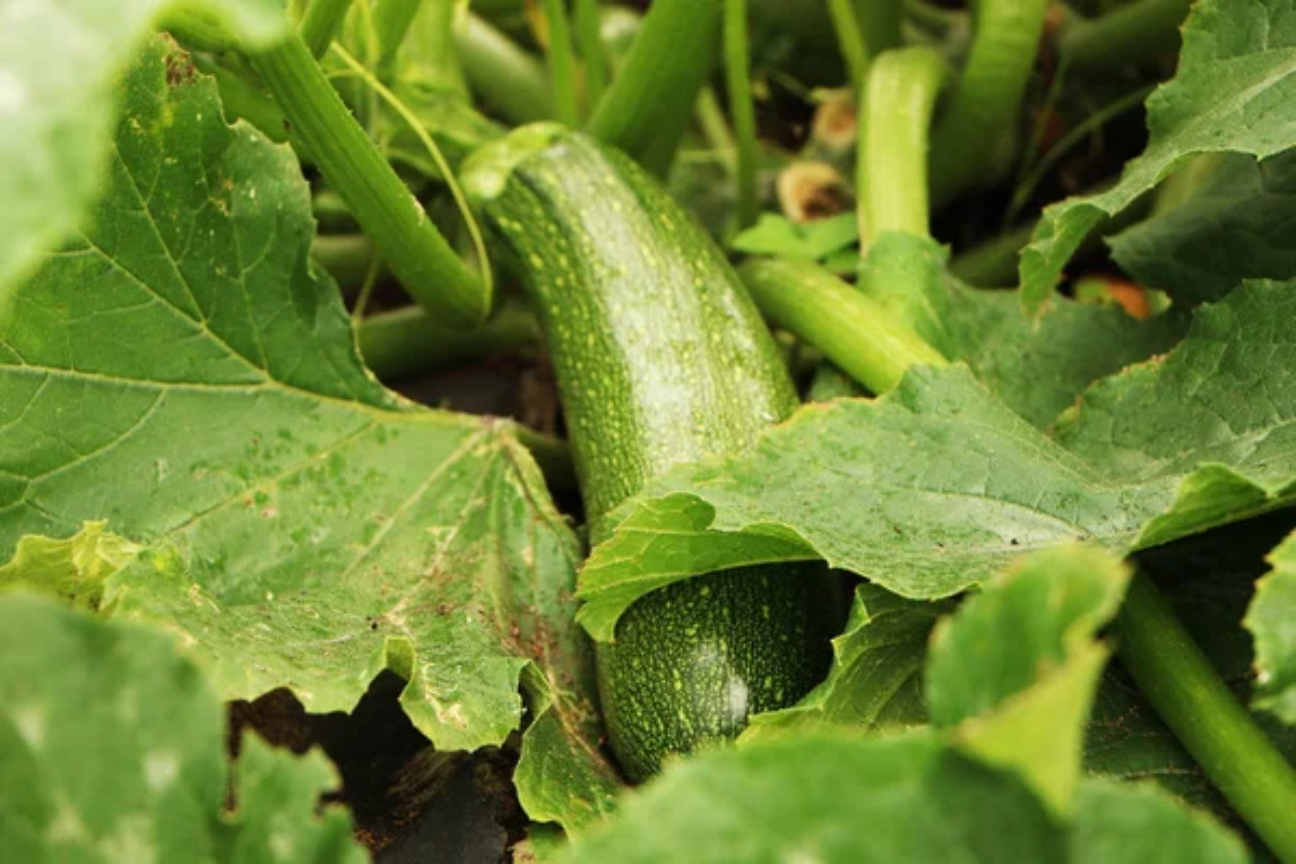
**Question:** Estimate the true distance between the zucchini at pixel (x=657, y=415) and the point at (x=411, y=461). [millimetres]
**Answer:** 86 mm.

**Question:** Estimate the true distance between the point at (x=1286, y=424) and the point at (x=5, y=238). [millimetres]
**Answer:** 350 mm.

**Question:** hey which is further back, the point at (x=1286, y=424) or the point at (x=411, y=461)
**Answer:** The point at (x=411, y=461).

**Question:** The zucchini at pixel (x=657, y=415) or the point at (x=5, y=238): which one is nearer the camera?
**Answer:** The point at (x=5, y=238).

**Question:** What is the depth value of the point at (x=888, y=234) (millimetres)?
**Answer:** 683 mm.

